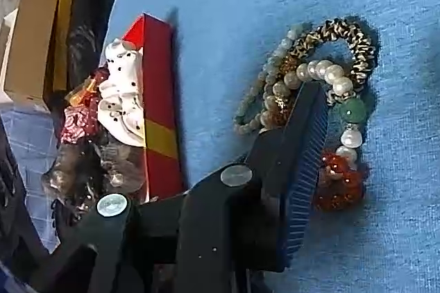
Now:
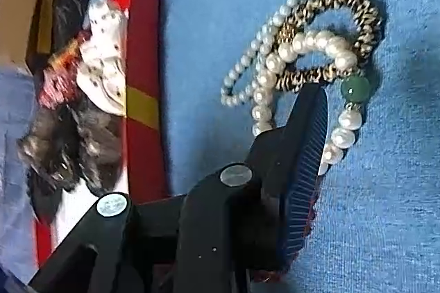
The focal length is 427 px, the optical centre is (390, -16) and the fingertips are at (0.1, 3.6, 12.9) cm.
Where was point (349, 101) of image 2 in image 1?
[348, 122]
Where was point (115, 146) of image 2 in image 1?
[137, 176]
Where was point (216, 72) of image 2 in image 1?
[228, 104]
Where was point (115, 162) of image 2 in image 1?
[137, 191]
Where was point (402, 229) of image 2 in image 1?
[401, 238]
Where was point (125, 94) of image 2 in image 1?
[144, 127]
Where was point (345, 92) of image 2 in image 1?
[344, 114]
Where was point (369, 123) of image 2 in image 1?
[367, 143]
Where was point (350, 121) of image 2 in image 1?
[351, 140]
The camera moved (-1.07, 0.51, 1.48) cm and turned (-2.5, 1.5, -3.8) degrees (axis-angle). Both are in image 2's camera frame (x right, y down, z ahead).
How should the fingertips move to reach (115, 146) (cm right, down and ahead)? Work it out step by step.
In image 1: (137, 176)
Lens distortion: too large to triangulate
Estimated depth ≈ 24.8 cm
Right of the camera ≈ -20.1 cm
Down from the camera ≈ 11.8 cm
From the fingertips = (right, down, depth) − fingertips = (-20.1, 11.8, 24.8) − (0.1, 3.6, 12.9) = (-20.2, 8.2, 11.9) cm
Between the fingers? no
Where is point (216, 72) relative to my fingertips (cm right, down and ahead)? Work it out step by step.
In image 1: (228, 104)
Lens distortion: too large to triangulate
Estimated depth ≈ 24.3 cm
Right of the camera ≈ -10.7 cm
Down from the camera ≈ 5.4 cm
From the fingertips = (right, down, depth) − fingertips = (-10.7, 5.4, 24.3) − (0.1, 3.6, 12.9) = (-10.8, 1.8, 11.4) cm
Between the fingers? no
